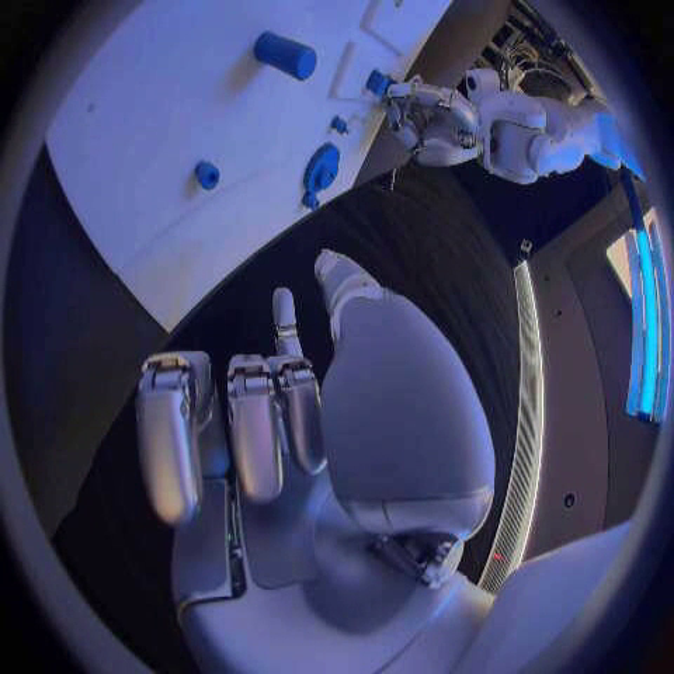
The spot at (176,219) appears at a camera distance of 10.2 cm.
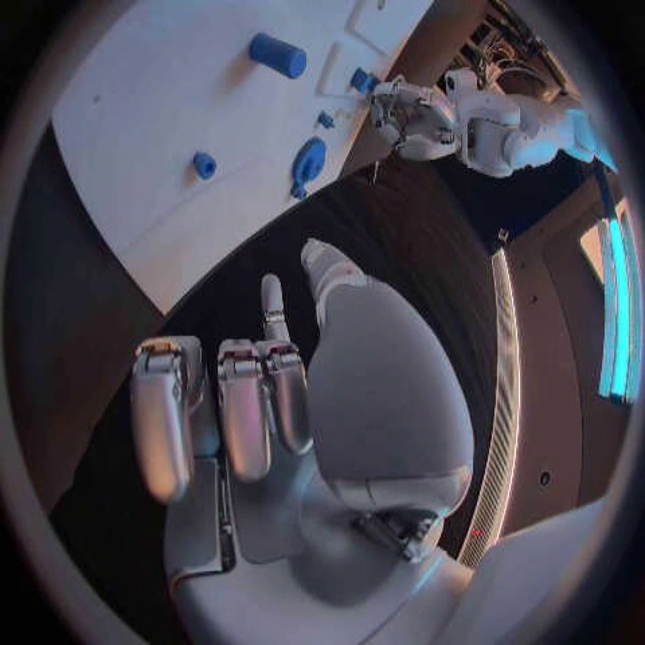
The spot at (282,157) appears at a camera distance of 18.0 cm.
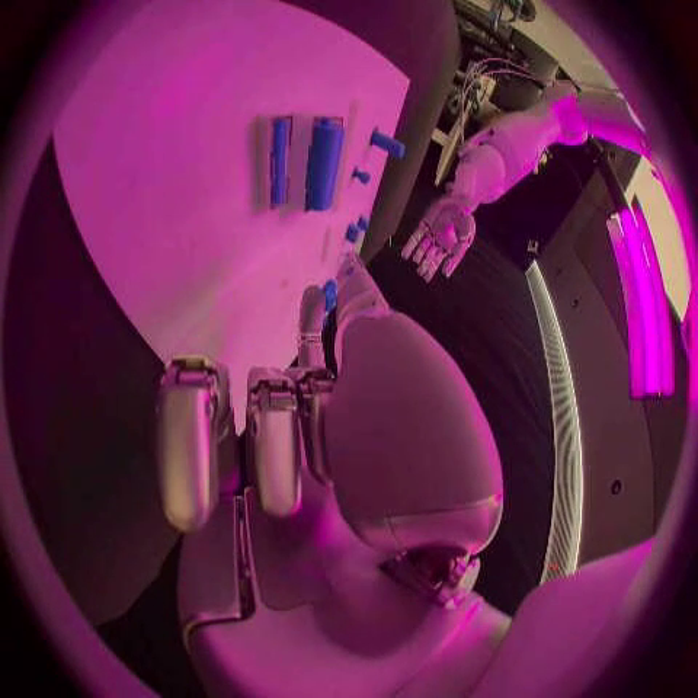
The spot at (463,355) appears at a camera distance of 114.6 cm.
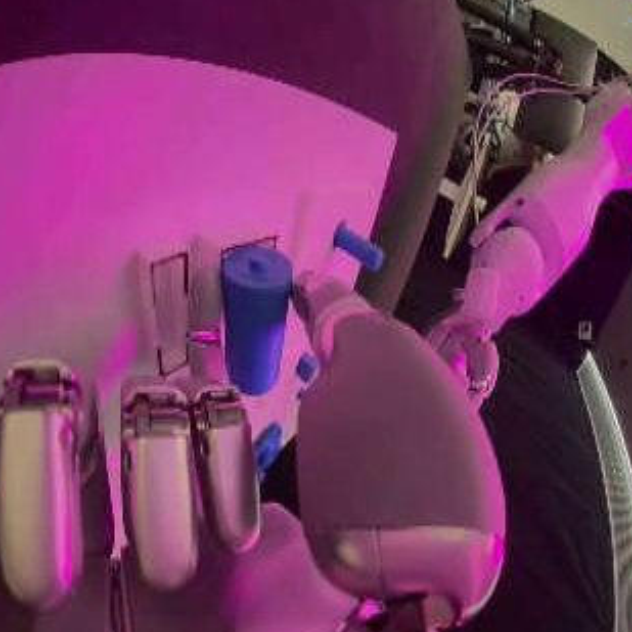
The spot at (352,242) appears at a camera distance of 23.4 cm.
